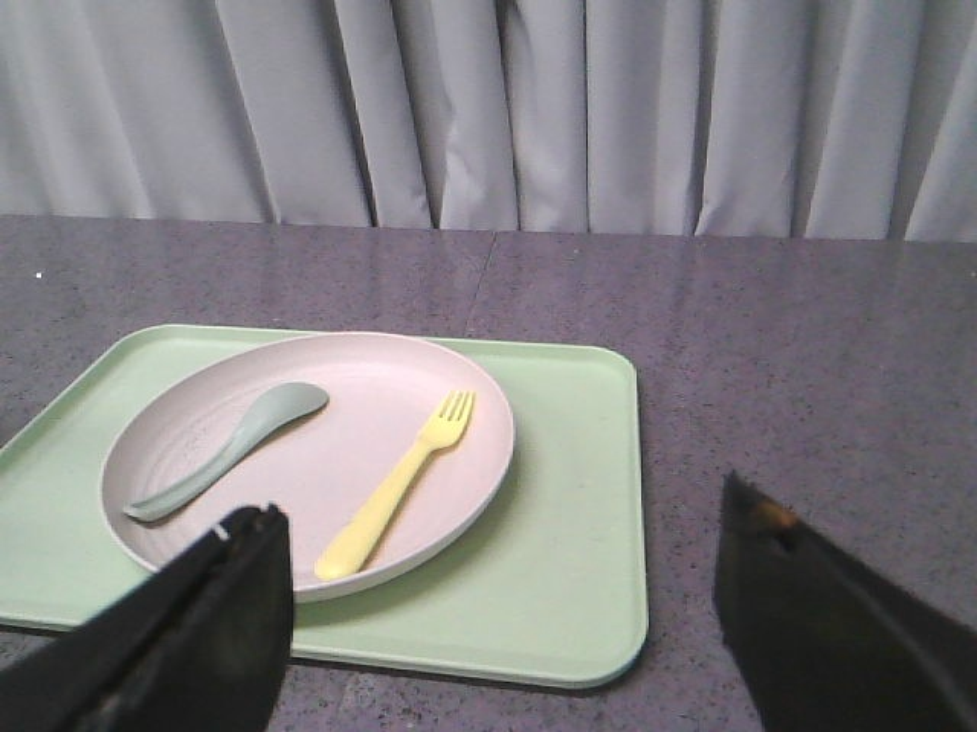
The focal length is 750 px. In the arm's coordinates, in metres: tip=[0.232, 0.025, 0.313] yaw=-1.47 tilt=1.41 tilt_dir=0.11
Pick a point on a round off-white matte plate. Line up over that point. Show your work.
Round off-white matte plate: at (321, 465)
Going straight down, the gripper lands: below the image
Offset right in the image ≈ -0.114 m
Offset up in the image ≈ 0.265 m
Image right, in the arm's axes = (cos(yaw), sin(yaw)) = (cos(-1.47), sin(-1.47)) = (0.101, -0.995)
Image up, in the arm's axes = (-sin(yaw), cos(yaw)) = (0.995, 0.101)
Move = offset right · image right + offset up · image up = -0.114 · (0.101, -0.995) + 0.265 · (0.995, 0.101) = (0.252, 0.140) m
Goal = tip + move = (0.232, 0.025) + (0.252, 0.140) = (0.484, 0.165) m
Distance to move = √(0.252² + 0.140²) = 0.288 m
Lined up to begin with (within 0.02 m)? 0.288 ≥ 0.02, so no
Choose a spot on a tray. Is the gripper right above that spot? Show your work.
Tray: at (535, 601)
Going straight down, the gripper lands: below the image
Offset right in the image ≈ 0.007 m
Offset up in the image ≈ 0.165 m
Image right, in the arm's axes = (cos(yaw), sin(yaw)) = (cos(-1.47), sin(-1.47)) = (0.101, -0.995)
Image up, in the arm's axes = (-sin(yaw), cos(yaw)) = (0.995, 0.101)
Move = offset right · image right + offset up · image up = 0.007 · (0.101, -0.995) + 0.165 · (0.995, 0.101) = (0.165, 0.010) m
Goal = tip + move = (0.232, 0.025) + (0.165, 0.010) = (0.397, 0.035) m
Distance to move = √(0.165² + 0.010²) = 0.165 m
Lined up (within 0.02 m)? 0.165 ≥ 0.02, so no
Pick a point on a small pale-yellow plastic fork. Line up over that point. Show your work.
Small pale-yellow plastic fork: at (443, 430)
Going straight down, the gripper lands: below the image
Offset right in the image ≈ -0.042 m
Offset up in the image ≈ 0.288 m
Image right, in the arm's axes = (cos(yaw), sin(yaw)) = (cos(-1.47), sin(-1.47)) = (0.101, -0.995)
Image up, in the arm's axes = (-sin(yaw), cos(yaw)) = (0.995, 0.101)
Move = offset right · image right + offset up · image up = -0.042 · (0.101, -0.995) + 0.288 · (0.995, 0.101) = (0.282, 0.071) m
Goal = tip + move = (0.232, 0.025) + (0.282, 0.071) = (0.514, 0.096) m
Distance to move = √(0.282² + 0.071²) = 0.291 m
Lined up to begin with (within 0.02 m)? 0.291 ≥ 0.02, so no
